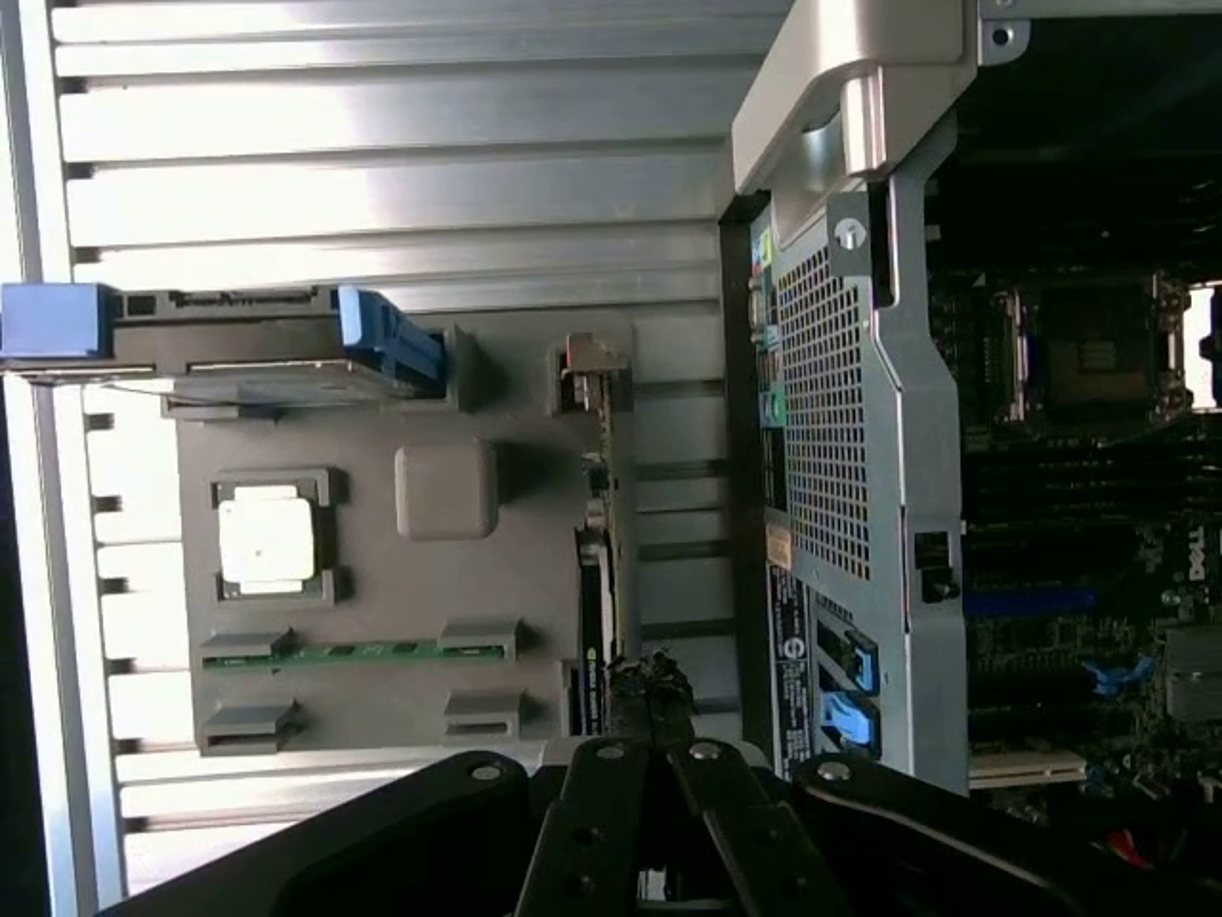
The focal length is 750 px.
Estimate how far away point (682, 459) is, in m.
0.37
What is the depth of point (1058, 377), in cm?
35.5
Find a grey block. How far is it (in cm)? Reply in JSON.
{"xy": [447, 497], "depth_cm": 22.2}
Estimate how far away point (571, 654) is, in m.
0.37
